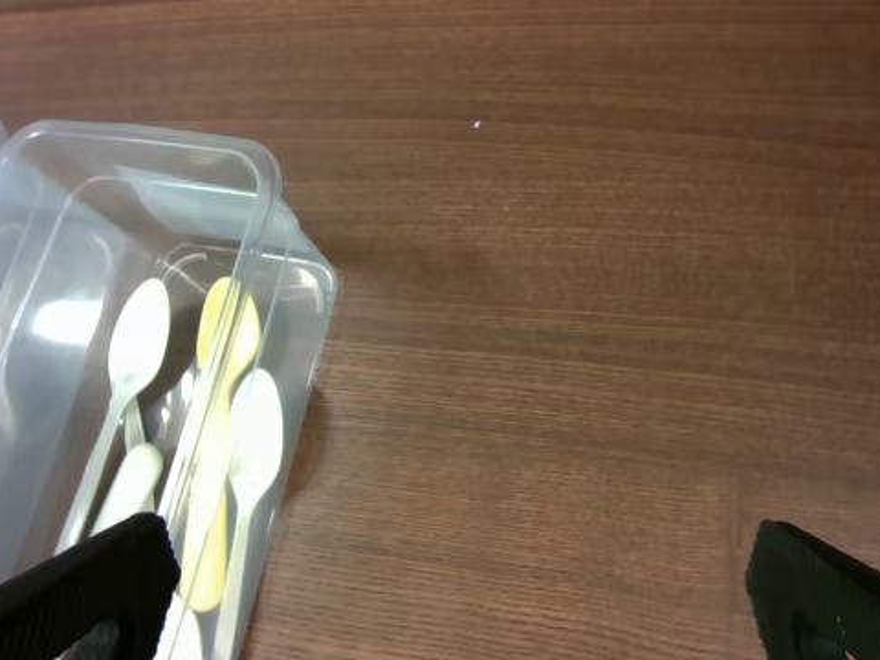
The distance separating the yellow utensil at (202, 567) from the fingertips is 23 cm.
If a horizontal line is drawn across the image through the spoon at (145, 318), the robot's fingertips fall below it.
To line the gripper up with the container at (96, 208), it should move 18 cm left and 0 cm up.
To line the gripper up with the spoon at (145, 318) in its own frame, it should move 16 cm left and 5 cm down.
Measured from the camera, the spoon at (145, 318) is 30 cm away.
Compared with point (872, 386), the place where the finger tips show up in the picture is lower.
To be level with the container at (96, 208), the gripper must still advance 22 cm.
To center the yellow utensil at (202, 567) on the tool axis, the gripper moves 12 cm left and 14 cm down.
